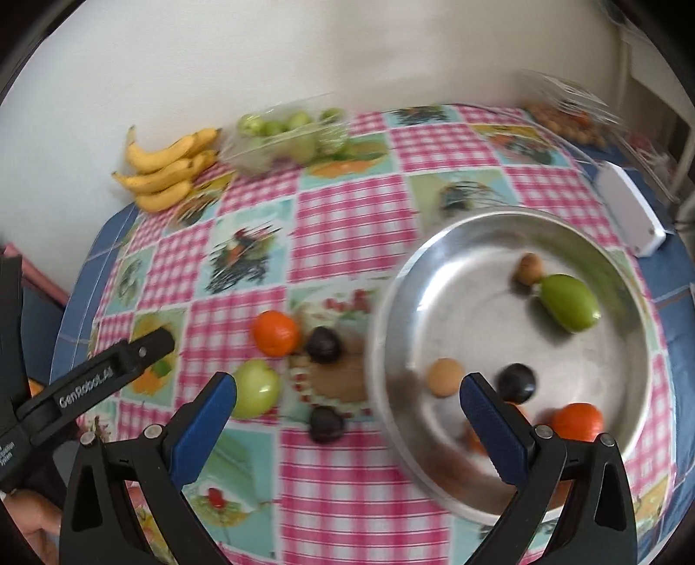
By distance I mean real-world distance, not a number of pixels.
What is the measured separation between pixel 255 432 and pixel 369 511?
10.8cm

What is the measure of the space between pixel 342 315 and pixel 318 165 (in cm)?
21.5

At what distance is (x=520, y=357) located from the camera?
0.17m

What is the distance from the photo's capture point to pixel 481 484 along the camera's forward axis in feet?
0.41

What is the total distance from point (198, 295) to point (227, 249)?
0.210 ft

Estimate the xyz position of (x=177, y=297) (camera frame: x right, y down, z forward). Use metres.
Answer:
(-0.205, -0.002, 0.277)

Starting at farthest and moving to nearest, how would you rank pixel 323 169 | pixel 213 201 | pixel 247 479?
pixel 213 201, pixel 323 169, pixel 247 479

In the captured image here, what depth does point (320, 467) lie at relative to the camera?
6.46 inches

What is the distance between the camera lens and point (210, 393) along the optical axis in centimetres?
8.6

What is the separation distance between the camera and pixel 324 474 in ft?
0.53

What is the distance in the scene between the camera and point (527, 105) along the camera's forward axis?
0.29m

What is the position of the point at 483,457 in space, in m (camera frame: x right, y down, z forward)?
(0.093, 0.107, 0.140)

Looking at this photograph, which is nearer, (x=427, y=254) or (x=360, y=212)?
(x=427, y=254)

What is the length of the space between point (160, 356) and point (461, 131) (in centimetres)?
42.5

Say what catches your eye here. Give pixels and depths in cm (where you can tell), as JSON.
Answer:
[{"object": "tan fruit", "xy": [445, 376], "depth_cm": 15.7}, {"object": "metal bowl", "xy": [390, 313], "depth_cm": 17.6}, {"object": "bowl orange", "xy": [578, 421]}, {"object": "bowl plum", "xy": [515, 381], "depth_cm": 14.0}, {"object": "small brown fruit", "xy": [529, 270], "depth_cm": 17.1}, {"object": "bench", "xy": [347, 226], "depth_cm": 25.7}]

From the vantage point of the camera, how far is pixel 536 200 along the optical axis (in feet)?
0.72

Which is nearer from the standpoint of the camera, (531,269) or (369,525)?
(369,525)

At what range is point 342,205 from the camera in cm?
27.2
